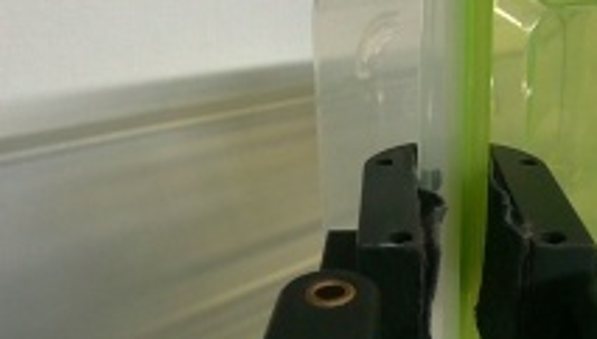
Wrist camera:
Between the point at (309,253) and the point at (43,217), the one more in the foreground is the point at (43,217).
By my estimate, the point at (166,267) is 204 millimeters from the camera.
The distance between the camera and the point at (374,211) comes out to 85 millimeters.
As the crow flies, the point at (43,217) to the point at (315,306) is 152 millimeters.
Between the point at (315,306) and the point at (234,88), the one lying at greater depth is the point at (234,88).
